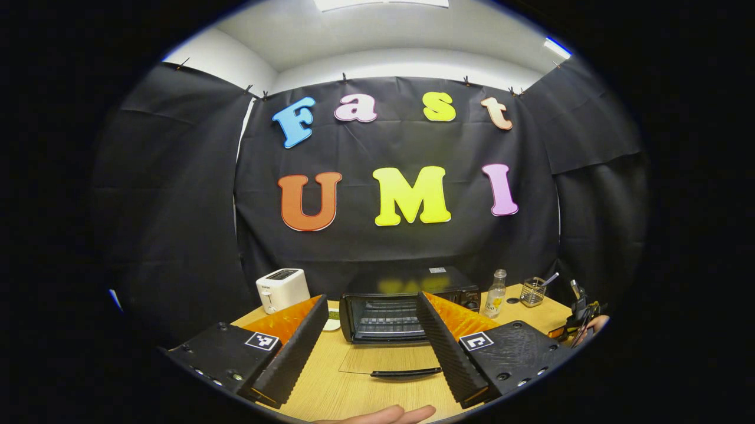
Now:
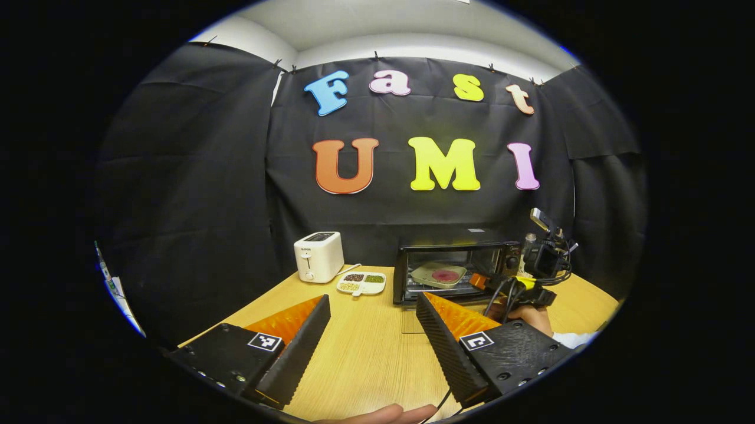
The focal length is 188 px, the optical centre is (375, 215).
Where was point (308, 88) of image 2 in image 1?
[275, 118]
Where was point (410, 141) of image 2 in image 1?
[375, 173]
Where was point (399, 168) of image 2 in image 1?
[363, 202]
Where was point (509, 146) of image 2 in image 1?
[484, 168]
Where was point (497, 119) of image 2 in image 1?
[471, 140]
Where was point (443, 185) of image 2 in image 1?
[410, 218]
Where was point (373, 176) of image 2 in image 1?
[337, 212]
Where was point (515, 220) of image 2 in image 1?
[491, 249]
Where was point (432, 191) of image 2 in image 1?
[398, 226]
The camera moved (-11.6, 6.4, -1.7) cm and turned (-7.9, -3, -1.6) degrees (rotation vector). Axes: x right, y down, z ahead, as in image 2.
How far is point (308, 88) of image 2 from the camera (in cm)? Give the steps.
Same point in image 1: (275, 118)
Lens distortion: too large to triangulate
Depth by eye ≈ 76.7 cm
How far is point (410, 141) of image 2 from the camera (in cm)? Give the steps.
Same point in image 1: (375, 173)
Lens distortion: too large to triangulate
Depth by eye ≈ 80.1 cm
